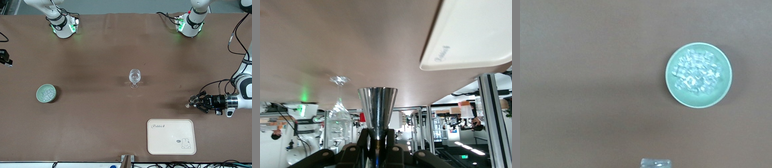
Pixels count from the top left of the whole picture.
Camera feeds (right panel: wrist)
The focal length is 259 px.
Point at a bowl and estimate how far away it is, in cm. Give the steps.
Pixel: (698, 75)
Edge pixels: (664, 75), (732, 75)
Size in pixels = 732 − 664 = 68 px
Actual size ≈ 14.5 cm
Distance from the camera = focal length × actual size ÷ size in pixels = 259 × 14.5 ÷ 68 = 55.2 cm
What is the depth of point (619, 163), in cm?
64.1
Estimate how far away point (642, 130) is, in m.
0.618
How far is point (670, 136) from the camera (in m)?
0.616
